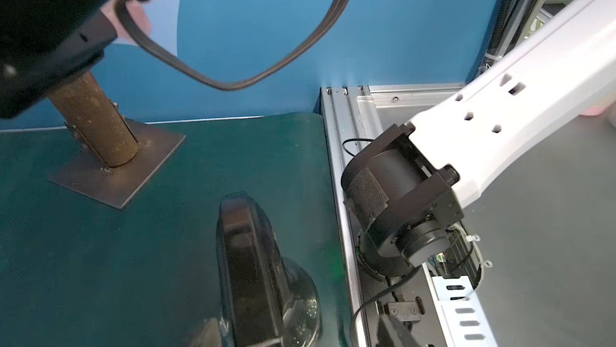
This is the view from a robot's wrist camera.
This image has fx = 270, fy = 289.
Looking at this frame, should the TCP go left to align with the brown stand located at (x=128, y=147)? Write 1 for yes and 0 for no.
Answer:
1
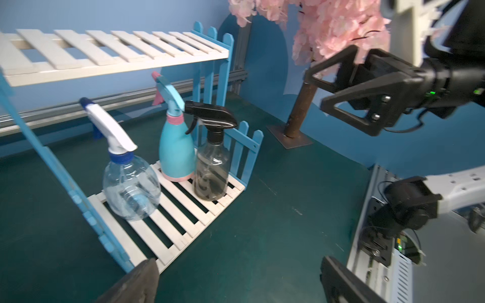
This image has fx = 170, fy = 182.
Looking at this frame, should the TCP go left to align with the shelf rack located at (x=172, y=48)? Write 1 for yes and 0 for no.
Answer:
1
